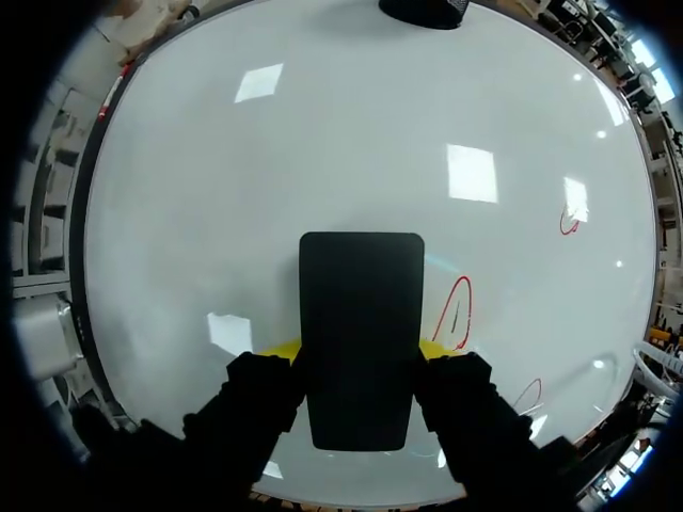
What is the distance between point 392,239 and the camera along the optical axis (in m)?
0.084

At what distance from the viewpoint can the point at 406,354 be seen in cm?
8.4

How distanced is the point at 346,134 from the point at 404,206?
5.3 centimetres

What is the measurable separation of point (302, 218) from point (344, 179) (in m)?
0.030

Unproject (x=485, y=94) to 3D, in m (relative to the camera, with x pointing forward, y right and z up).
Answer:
(0.108, 0.093, 0.116)

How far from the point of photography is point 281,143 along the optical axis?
11.5 cm

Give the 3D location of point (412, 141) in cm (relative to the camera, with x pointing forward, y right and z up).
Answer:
(11.2, 3.3, 6.5)

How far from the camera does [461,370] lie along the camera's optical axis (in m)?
0.068

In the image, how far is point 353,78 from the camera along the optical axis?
11.2 centimetres

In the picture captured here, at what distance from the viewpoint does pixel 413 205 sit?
11.4 cm

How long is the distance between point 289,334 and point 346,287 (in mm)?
58

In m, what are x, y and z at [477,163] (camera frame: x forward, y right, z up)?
(0.111, 0.073, 0.055)

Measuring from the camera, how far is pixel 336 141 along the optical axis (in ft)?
0.374

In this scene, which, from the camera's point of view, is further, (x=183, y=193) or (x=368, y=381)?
(x=183, y=193)

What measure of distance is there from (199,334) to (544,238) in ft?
0.800

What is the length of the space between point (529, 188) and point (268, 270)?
17.1 cm

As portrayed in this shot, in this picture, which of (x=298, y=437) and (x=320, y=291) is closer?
(x=320, y=291)

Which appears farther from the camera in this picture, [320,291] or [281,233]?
[281,233]

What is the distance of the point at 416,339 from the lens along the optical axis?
8.4 cm

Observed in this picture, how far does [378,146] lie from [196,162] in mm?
123

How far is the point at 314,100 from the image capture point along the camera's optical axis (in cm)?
11.4
